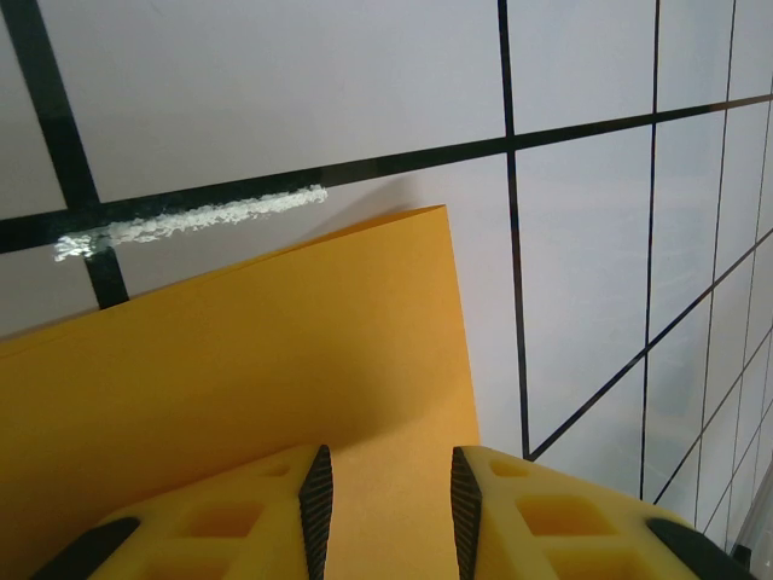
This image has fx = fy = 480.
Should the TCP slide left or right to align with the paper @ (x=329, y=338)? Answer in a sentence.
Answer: The paper lies to the gripper's left.
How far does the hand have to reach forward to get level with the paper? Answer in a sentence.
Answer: Along where the gripper points, the separation between its tips and the paper is 0.7 centimeters.
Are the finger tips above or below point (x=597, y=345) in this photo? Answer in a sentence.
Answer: In the photo, the finger tips are below point (x=597, y=345).
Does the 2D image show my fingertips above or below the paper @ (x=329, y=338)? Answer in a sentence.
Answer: The fingertips appear below the paper @ (x=329, y=338) in the 2D image.
